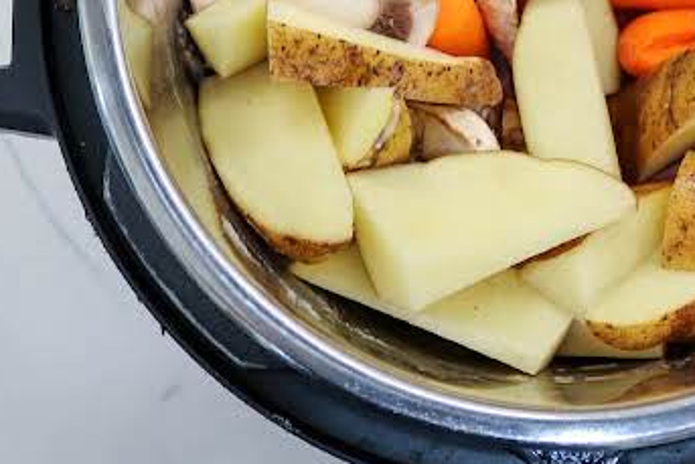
The picture puts the potato wedge at pixel (473, 217) at a depth of 49 cm.
The real-world distance between the potato wedge at pixel (473, 217) and the point at (481, 351) is approximately 4 cm.
The point at (367, 248) and the point at (537, 244) sit about 4 cm from each other.
The picture puts the point at (367, 248) at a depth of 50 cm.
The z-distance from the camera to the point at (537, 244) is 49 cm.
